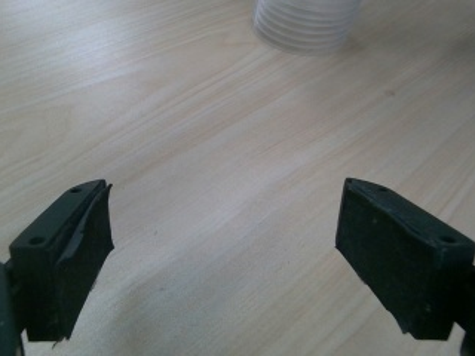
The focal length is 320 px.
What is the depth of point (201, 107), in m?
0.189
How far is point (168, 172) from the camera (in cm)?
16.2
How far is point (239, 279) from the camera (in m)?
0.135
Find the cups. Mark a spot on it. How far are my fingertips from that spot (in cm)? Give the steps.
Where the fingertips would meet: pixel (220, 199), depth ≈ 11.4 cm
Cups: pixel (305, 24), depth ≈ 20.7 cm
Ahead = object depth − fingertip depth = 20.7 − 11.4 = 9.3 cm
Right of the fingertips ≈ 6.3 cm
Down from the fingertips ≈ -10.7 cm
Distance = √(ahead² + right² + down²) = √(9.3² + 6.3² + (-10.7)²) = 15.5 cm
